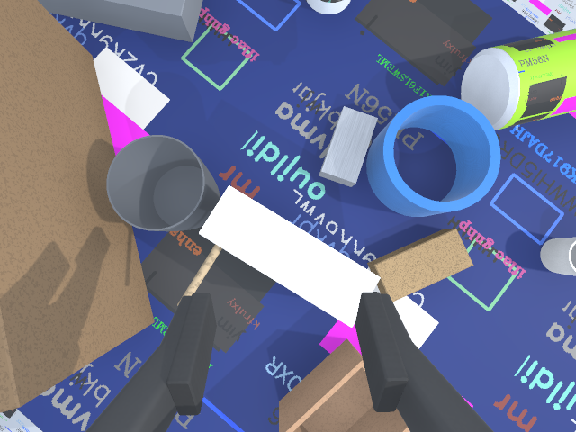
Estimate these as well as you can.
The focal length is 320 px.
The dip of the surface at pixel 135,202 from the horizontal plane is 87 degrees.
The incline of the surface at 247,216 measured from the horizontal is 0 degrees.
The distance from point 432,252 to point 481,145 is 0.094 m.
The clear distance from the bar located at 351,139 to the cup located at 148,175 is 0.089 m.
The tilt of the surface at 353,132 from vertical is 90 degrees.
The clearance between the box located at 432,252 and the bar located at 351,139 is 0.068 m.
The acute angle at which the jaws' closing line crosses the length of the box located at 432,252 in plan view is 23 degrees.
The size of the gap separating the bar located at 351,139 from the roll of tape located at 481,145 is 0.005 m.
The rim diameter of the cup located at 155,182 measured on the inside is 0.062 m.
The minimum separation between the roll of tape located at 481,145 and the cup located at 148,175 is 0.132 m.
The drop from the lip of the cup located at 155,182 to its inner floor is 0.068 m.
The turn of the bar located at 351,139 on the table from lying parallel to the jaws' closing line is 70 degrees.
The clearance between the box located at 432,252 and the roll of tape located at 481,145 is 0.015 m.
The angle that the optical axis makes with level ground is 85 degrees.
